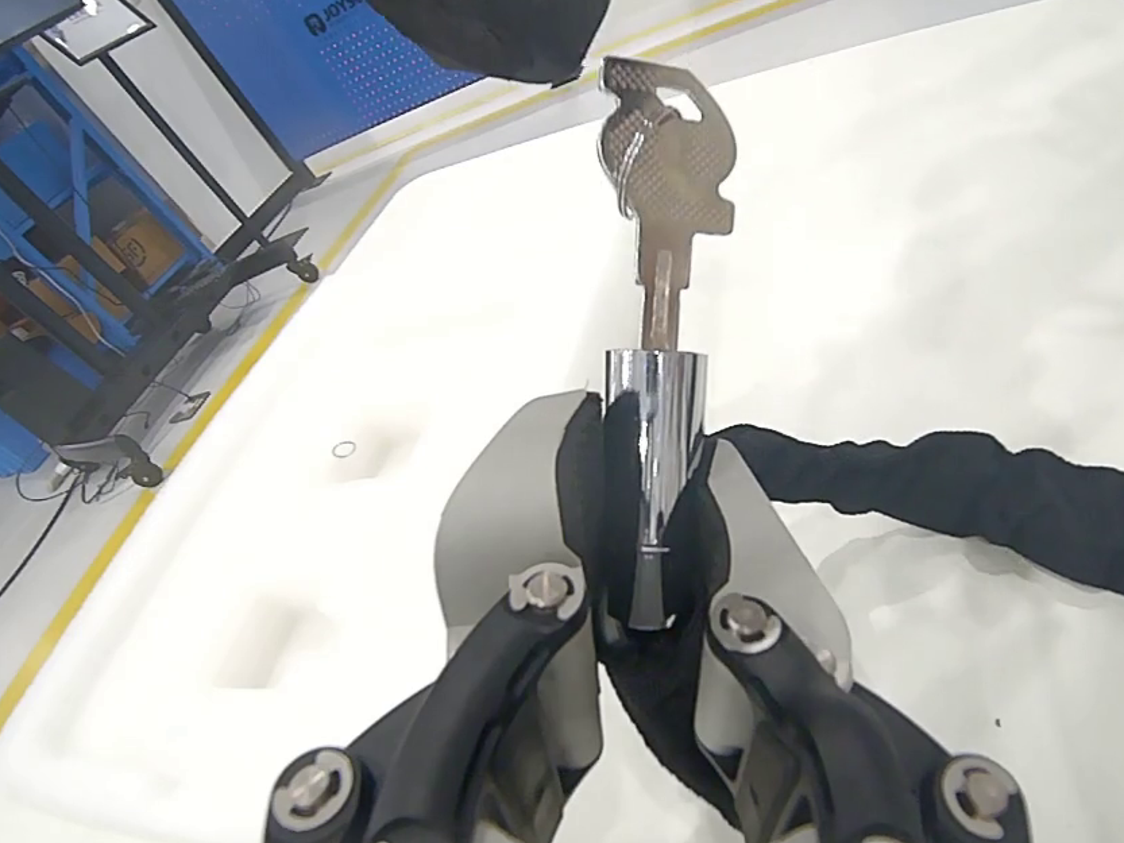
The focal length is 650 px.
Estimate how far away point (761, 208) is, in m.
0.370
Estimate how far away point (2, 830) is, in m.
0.247
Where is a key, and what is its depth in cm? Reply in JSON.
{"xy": [672, 176], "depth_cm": 10.9}
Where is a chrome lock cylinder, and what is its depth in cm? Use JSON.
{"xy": [660, 515], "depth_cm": 11.1}
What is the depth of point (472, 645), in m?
0.078
